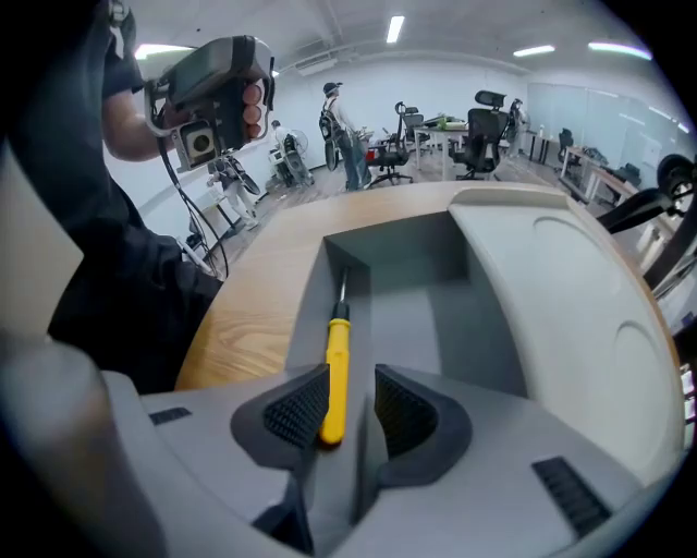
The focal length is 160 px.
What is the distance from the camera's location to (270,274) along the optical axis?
24.9cm

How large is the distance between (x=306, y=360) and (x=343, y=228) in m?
0.23

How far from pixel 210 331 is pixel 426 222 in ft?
1.05

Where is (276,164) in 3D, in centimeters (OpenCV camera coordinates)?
(-184.8, -290.1, 332.9)

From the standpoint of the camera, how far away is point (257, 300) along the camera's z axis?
21.7 cm

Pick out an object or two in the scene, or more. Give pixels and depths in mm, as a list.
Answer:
- handle [337,364]: 114 mm

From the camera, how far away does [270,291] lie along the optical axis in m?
0.22

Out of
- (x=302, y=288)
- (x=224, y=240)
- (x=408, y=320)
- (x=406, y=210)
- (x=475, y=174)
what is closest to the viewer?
(x=408, y=320)

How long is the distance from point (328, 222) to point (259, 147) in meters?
4.68

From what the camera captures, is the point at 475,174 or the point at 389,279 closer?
the point at 389,279

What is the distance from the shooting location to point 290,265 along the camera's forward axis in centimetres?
25.0

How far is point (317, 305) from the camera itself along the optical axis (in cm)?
13.3

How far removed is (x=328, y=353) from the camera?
0.408ft

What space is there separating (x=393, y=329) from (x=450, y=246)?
102 mm

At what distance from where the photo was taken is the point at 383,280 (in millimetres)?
172

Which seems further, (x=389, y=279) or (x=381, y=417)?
(x=389, y=279)

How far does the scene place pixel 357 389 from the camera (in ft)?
0.37

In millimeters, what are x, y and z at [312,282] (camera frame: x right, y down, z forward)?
(-32, 1, 132)
